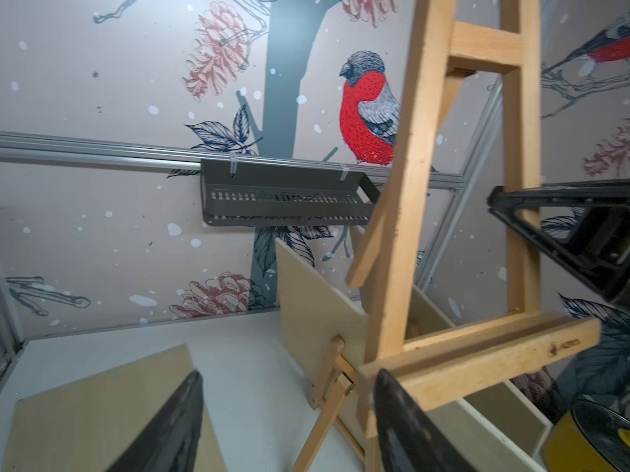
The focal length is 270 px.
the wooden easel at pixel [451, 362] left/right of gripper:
Right.
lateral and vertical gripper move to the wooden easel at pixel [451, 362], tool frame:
9.7 centimeters right / 4.6 centimeters down.
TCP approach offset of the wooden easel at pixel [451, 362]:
4.3 centimeters.
